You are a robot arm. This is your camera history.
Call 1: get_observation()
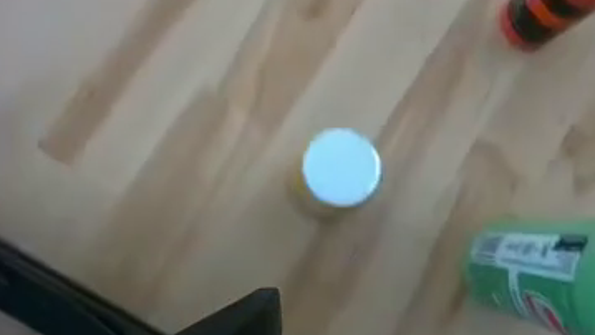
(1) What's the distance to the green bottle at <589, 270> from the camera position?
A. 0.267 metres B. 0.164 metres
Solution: B.
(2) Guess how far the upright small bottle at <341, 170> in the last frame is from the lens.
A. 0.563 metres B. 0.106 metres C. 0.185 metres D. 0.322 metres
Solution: C.
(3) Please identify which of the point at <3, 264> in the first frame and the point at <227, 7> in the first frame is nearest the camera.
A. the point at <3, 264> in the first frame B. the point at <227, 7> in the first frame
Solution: A.
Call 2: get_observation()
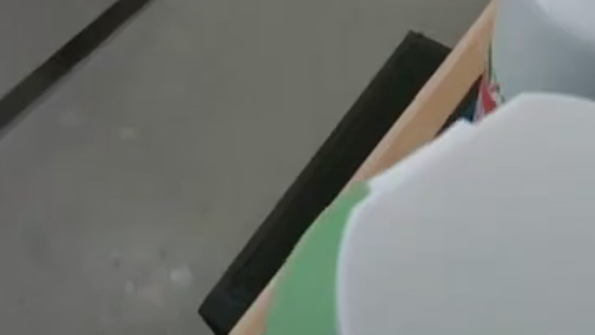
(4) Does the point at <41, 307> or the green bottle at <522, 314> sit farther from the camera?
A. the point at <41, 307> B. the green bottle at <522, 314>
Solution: A.
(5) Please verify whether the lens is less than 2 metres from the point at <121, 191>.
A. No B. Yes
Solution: B.
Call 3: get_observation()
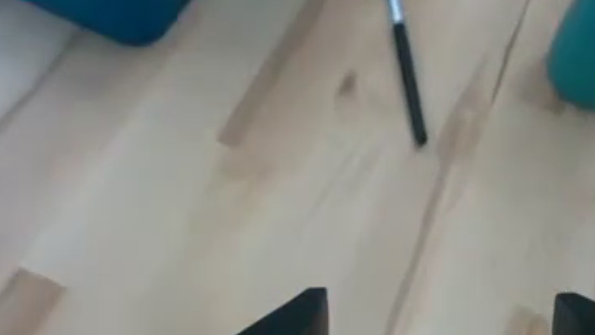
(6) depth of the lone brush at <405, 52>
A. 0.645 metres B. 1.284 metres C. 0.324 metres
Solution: C.
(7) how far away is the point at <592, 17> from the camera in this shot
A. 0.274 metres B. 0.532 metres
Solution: A.
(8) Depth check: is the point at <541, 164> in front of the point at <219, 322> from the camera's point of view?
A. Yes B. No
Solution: B.
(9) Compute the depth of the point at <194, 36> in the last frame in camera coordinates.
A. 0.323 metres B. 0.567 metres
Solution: A.
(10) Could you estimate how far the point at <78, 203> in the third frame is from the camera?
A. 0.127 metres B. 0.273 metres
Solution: B.
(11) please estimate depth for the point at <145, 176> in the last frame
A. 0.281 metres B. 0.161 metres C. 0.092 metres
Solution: A.
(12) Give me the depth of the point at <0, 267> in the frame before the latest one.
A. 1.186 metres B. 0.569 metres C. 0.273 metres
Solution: A.
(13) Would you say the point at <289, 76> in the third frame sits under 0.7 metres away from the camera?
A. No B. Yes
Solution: B.
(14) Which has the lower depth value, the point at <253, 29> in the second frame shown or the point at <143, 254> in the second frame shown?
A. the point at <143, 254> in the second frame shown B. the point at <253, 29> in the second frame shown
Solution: A.
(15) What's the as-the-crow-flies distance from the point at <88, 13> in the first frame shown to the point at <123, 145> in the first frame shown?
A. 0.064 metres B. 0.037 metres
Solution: A.
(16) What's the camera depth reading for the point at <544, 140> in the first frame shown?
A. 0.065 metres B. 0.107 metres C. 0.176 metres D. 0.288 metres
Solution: D.
